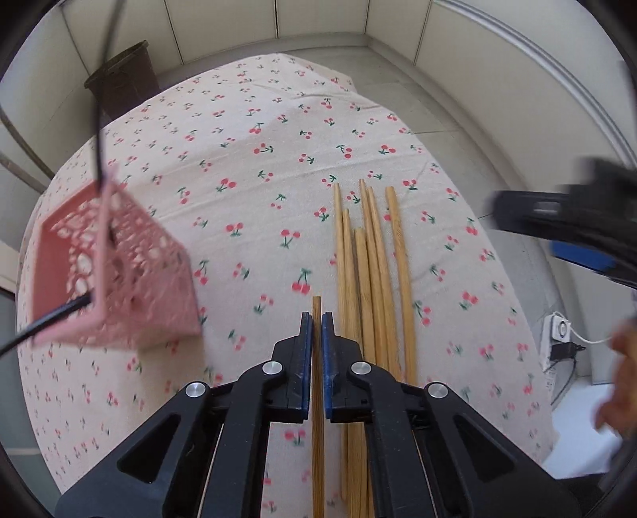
Which sits closer to the camera, the pink basket at (116, 275) or the point at (469, 147), in this frame? the pink basket at (116, 275)
Tell me the distance from the viewpoint to the cherry-print tablecloth at (247, 167). roughly 195 millimeters
Where along the depth axis is the point at (391, 167), counting from the camera? roughly 202 millimeters
What's the 3D distance the cherry-print tablecloth at (247, 167) to the point at (311, 305)? roughly 128 millimeters
Can you tell me which is farther away, the point at (237, 322) or the point at (131, 269)? the point at (237, 322)
